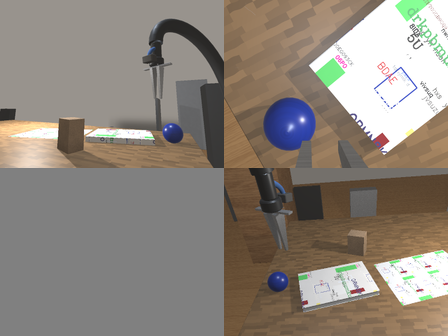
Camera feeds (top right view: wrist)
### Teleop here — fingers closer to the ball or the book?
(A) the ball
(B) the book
A

